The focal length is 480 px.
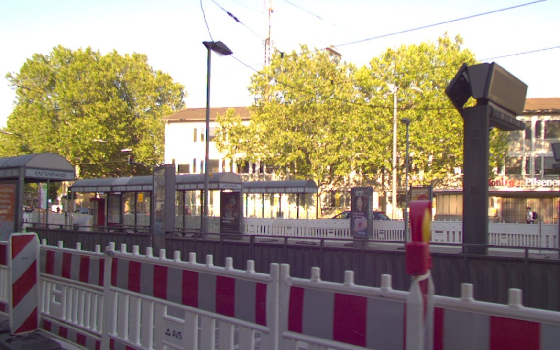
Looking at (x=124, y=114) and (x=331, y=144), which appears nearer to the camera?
(x=331, y=144)

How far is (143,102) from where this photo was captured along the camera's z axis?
66622 mm

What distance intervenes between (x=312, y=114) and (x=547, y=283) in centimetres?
3627

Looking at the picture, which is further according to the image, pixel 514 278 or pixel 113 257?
pixel 113 257

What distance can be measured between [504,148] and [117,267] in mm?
41631

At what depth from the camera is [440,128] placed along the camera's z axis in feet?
131

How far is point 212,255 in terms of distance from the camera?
8710mm

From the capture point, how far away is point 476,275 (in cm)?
593

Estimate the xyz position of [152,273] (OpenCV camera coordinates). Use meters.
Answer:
(-2.71, 2.03, 10.02)

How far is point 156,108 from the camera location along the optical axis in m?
70.5

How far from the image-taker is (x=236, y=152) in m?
49.3

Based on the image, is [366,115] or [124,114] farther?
[124,114]

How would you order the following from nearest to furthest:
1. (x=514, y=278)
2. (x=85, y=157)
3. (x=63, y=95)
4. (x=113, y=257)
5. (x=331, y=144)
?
(x=514, y=278)
(x=113, y=257)
(x=331, y=144)
(x=63, y=95)
(x=85, y=157)

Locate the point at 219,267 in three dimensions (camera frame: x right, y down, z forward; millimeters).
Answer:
(-1087, 1609, 8483)

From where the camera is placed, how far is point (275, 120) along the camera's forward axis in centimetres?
4293

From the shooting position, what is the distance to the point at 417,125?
39699 mm

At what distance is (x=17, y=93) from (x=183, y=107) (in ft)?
73.3

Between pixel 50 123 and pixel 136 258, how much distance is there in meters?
53.2

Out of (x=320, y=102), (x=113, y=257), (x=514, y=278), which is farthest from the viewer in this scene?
(x=320, y=102)

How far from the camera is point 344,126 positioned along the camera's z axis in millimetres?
38741

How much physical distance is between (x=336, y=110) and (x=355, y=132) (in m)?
5.45

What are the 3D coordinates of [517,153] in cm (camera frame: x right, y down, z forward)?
(2507, -219, 5062)

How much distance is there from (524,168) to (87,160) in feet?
163
